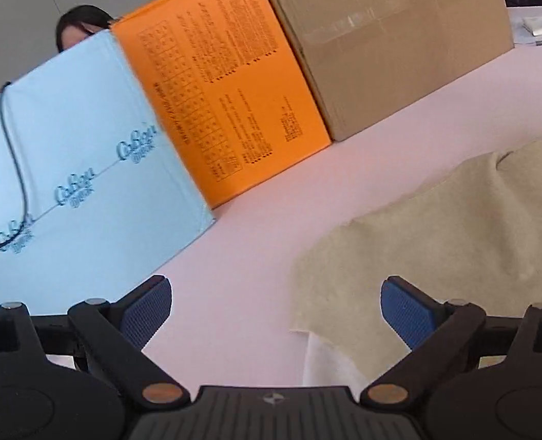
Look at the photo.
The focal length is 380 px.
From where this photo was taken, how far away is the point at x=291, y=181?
Roughly 55.3 cm from the viewpoint.
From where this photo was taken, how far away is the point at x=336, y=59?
Roughly 50.1 cm from the viewpoint.
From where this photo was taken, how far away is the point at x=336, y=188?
Roughly 48.3 cm from the viewpoint.
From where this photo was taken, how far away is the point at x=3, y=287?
Roughly 38.7 cm from the viewpoint.
